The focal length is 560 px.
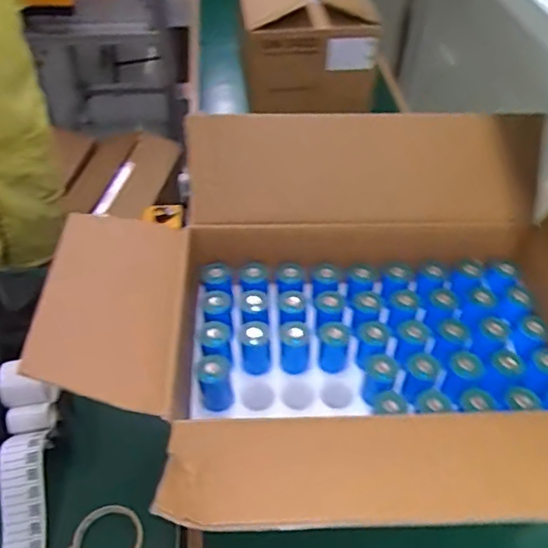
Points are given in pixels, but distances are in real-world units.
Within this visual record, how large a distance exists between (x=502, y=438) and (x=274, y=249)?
0.420 metres

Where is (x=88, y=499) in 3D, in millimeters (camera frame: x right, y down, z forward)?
(-246, 299, 739)

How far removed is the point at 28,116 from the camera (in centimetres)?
111.2

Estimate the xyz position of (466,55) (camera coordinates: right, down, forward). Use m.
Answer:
(0.468, -0.530, 1.351)

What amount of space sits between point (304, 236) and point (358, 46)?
64.2 cm

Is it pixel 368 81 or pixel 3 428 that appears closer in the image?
pixel 3 428

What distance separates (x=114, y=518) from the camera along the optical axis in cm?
73.4

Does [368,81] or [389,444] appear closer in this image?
[389,444]

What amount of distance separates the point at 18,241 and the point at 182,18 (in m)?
1.177

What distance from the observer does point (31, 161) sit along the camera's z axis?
3.844 ft

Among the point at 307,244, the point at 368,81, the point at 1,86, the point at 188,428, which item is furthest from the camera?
the point at 368,81

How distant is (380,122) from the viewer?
2.370 ft

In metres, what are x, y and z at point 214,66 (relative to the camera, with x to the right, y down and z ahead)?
(-0.170, -0.594, 1.593)

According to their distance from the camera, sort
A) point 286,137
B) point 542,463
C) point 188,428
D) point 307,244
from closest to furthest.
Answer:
point 542,463
point 188,428
point 286,137
point 307,244

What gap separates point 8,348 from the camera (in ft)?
2.853

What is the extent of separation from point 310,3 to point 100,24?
109.0 centimetres

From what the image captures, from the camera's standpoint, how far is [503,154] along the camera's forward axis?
2.485 feet

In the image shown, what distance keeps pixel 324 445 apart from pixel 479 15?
1.155 metres

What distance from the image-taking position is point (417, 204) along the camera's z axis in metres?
0.816

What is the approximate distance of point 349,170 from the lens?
778 millimetres

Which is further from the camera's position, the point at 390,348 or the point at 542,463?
the point at 390,348

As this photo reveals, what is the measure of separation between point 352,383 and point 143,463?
30.3cm

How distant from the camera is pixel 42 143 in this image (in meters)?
1.181
